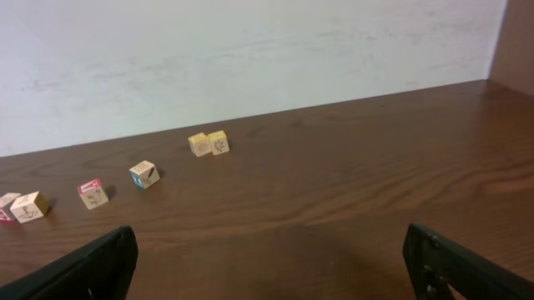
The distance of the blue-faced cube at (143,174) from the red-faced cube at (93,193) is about 3 inches.
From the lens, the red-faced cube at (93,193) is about 16 inches away.
